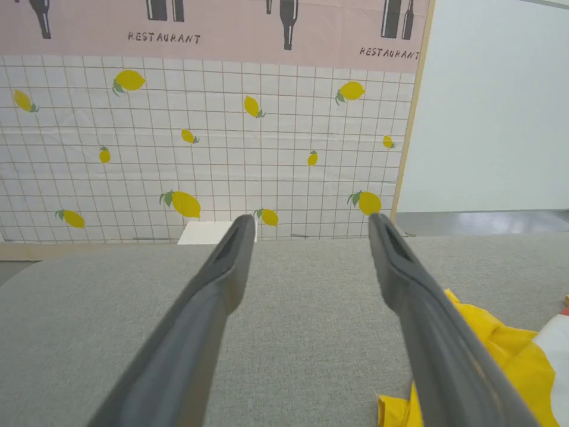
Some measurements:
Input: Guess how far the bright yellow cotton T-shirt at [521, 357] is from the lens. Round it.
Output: 23 centimetres
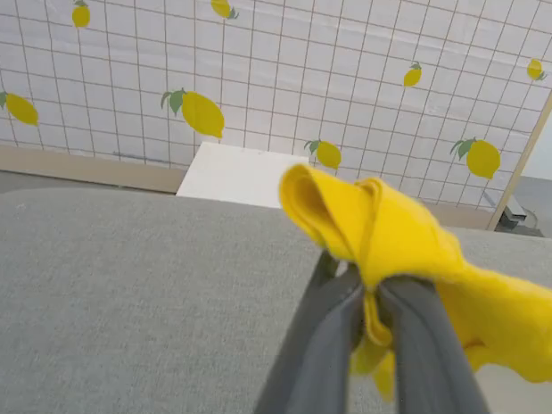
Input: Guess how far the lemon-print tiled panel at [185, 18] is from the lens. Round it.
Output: 77 centimetres
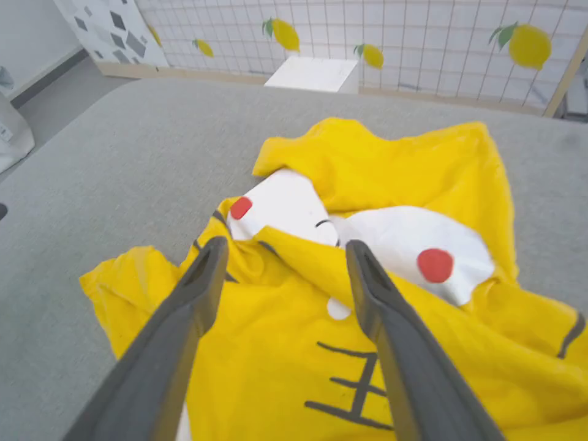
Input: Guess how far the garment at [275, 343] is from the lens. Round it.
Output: 18 centimetres
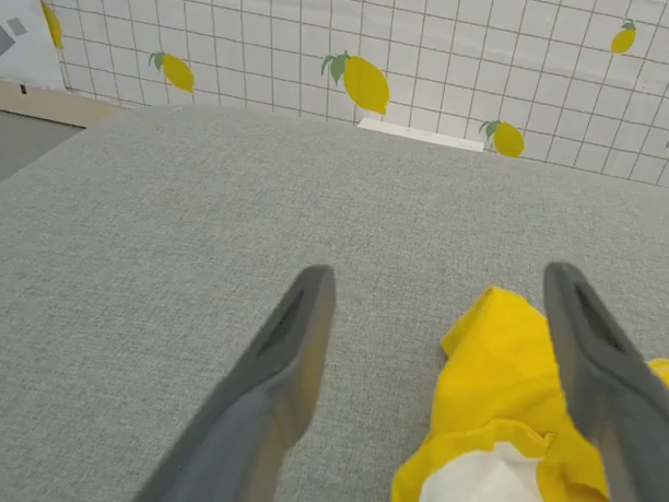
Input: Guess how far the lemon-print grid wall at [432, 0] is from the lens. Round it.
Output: 79 centimetres
